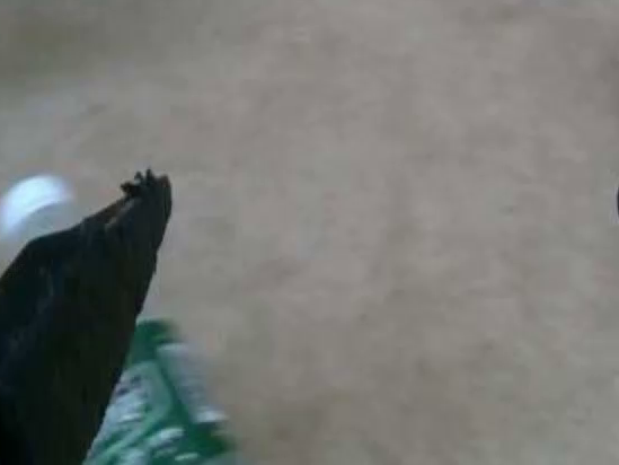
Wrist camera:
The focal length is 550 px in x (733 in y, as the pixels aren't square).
<question>What distance is pixel (311, 233) from the camera at?
A. 21 inches
B. 8 inches
C. 13 inches</question>
<answer>C. 13 inches</answer>
<question>What's the camera's distance to pixel (514, 396)?
A. 12 inches
B. 17 inches</question>
<answer>A. 12 inches</answer>
<question>Distance of pixel (68, 145) from the lens?
A. 28 inches
B. 3 inches
C. 13 inches
D. 6 inches</question>
<answer>C. 13 inches</answer>
<question>Tell which is farther away: pixel (351, 452) or pixel (186, 203).
A. pixel (186, 203)
B. pixel (351, 452)</question>
<answer>A. pixel (186, 203)</answer>
<question>Where along the depth axis is pixel (242, 282), counting from the camera?
A. 12 inches
B. 7 inches</question>
<answer>A. 12 inches</answer>
<question>Estimate the distance that separates pixel (186, 203) and pixel (311, 233). In inches, please. No need to be exact.</question>
<answer>3 inches</answer>
<question>What distance is pixel (430, 85) from the camera at?
A. 2 inches
B. 17 inches
C. 8 inches
D. 4 inches</question>
<answer>B. 17 inches</answer>
